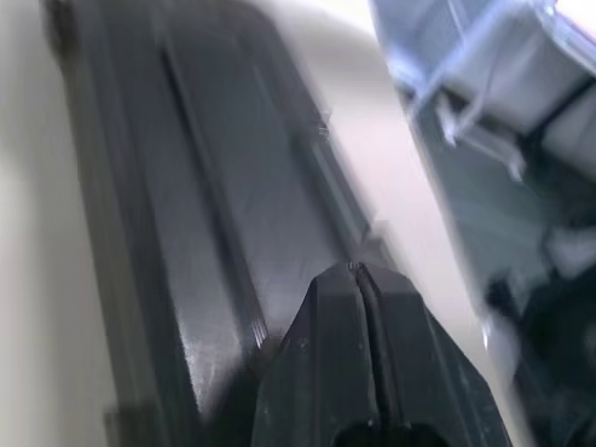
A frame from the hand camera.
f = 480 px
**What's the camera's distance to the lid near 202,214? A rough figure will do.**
Close to 0.12m.

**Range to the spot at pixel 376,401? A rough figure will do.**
Somewhere near 0.06m.

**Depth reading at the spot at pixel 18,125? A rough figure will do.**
I'd say 0.13m.

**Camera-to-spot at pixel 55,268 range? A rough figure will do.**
I'd estimate 0.11m.

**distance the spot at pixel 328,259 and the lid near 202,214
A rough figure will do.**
Roughly 0.04m.

